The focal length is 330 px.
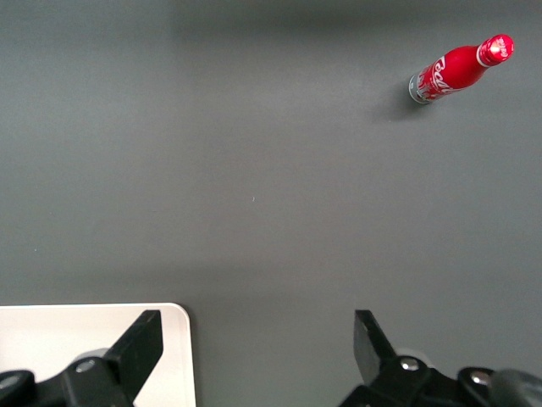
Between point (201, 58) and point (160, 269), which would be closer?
point (201, 58)

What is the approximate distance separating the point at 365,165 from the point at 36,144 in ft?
1.765

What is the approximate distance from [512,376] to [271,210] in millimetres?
418

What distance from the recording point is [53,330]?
57.0 cm

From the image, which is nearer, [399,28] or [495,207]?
[399,28]

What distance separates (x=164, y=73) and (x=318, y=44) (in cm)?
24.6

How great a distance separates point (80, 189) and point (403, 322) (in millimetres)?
594

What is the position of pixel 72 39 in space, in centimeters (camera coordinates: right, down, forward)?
(-31.8, -25.9, 50.8)

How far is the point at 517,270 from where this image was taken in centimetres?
55.3

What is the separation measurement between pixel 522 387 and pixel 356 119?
0.453 m

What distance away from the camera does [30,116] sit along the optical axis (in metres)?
0.523

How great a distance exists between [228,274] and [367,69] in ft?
1.327

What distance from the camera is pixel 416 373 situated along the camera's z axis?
9.0 cm

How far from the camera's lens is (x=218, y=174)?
1.752 ft

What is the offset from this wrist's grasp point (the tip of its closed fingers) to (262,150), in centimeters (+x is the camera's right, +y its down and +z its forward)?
(-1.0, -14.0, 37.5)

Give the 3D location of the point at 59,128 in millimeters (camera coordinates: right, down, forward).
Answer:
(-349, -123, 525)

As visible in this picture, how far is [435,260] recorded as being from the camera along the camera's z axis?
55.2 centimetres

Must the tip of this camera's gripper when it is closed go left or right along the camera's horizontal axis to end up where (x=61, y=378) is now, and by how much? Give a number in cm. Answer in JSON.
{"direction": "left", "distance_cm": 5.3}

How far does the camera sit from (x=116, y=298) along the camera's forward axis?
22.10 inches

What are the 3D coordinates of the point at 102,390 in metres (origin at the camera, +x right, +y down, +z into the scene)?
(-0.047, 0.051, 0.088)

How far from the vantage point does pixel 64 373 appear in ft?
0.315

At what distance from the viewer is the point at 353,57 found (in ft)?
1.681

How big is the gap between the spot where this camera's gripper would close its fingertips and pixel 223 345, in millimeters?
467

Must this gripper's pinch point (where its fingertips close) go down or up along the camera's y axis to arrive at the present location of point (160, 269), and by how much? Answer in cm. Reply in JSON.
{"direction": "down", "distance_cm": 5.8}

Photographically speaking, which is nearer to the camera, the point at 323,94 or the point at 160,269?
the point at 323,94
